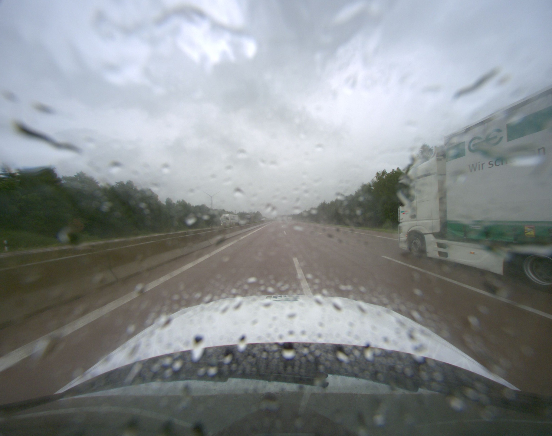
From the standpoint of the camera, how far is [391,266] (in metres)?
6.34

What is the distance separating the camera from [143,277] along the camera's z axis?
18.5 feet

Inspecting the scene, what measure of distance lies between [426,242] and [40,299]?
33.4 ft

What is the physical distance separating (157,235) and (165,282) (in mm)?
6650

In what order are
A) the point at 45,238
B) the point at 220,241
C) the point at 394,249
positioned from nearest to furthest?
the point at 394,249, the point at 220,241, the point at 45,238

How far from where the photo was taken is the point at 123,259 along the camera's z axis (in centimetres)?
559

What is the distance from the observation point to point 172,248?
799 cm

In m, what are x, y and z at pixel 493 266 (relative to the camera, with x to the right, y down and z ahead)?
(5.22, 1.19, 5.06)

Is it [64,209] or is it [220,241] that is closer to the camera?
[220,241]

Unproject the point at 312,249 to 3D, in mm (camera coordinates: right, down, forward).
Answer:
(1541, 1557, 9877)

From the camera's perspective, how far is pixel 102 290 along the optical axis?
4512 mm

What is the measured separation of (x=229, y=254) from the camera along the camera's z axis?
28.9 ft

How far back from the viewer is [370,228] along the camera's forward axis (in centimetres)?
2631

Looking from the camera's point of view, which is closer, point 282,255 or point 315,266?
point 315,266

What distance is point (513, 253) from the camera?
15.2 feet

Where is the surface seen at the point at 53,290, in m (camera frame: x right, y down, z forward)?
(-4.14, 1.34, 3.77)

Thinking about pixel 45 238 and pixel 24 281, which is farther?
pixel 45 238

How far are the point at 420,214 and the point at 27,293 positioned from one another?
1039 centimetres

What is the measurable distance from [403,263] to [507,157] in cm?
365

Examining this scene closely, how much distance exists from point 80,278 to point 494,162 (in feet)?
31.9

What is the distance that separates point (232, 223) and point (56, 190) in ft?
155

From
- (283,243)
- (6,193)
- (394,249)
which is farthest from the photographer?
(6,193)

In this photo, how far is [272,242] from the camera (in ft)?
44.3
